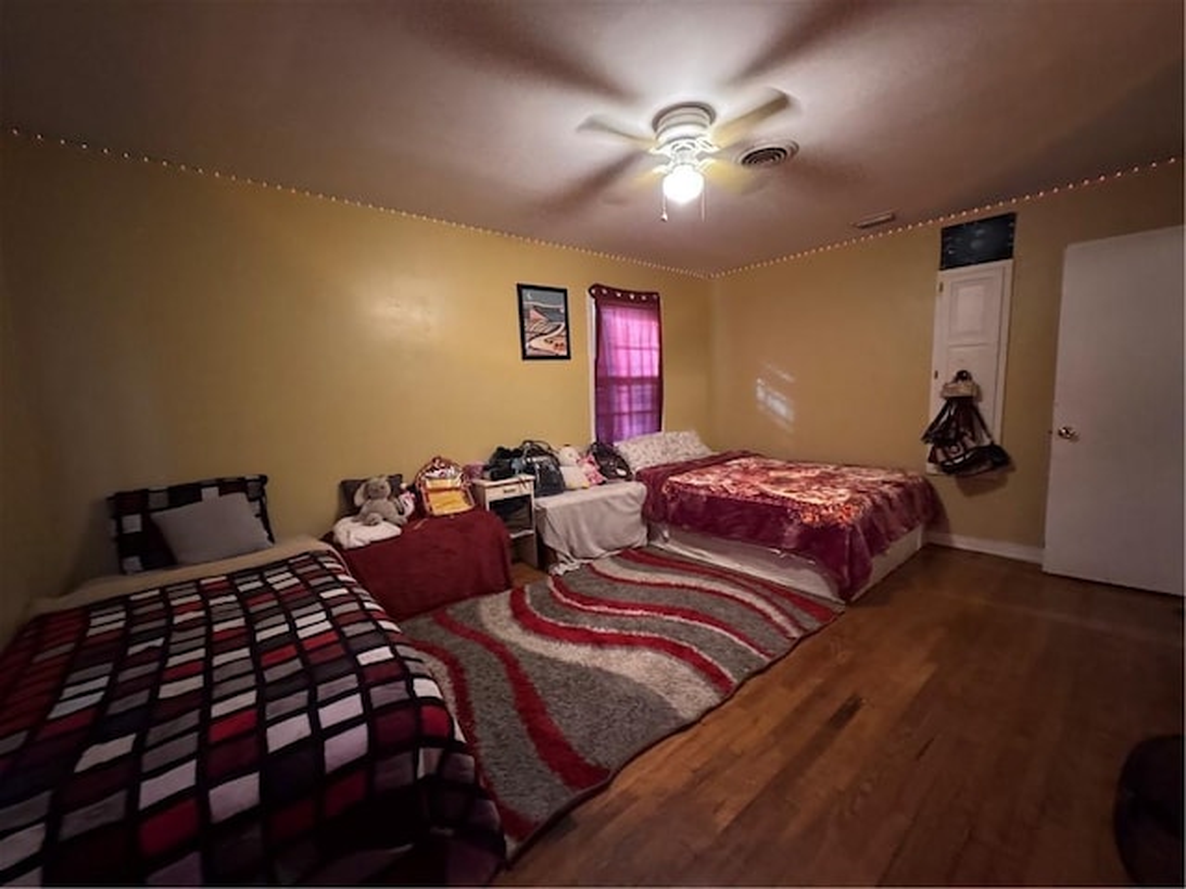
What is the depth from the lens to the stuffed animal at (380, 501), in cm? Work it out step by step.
Edge pixels: (355, 515), (406, 515)
Real span parallel to the image plane: about 27.6 cm
Span in pixels = 406 - 355 = 51 px
Focal length: about 480 px
Depth = focal length * real span / span in pixels = 480 * 27.6 / 51 = 259.8 cm
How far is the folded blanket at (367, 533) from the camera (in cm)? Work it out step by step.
Edge pixels: (333, 540), (401, 527)
Real span parallel to the image plane: about 35.5 cm
Span in pixels = sqrt((401 - 333)^2 + (540 - 527)^2) = 69 px
Depth = focal length * real span / span in pixels = 480 * 35.5 / 69 = 247.0 cm
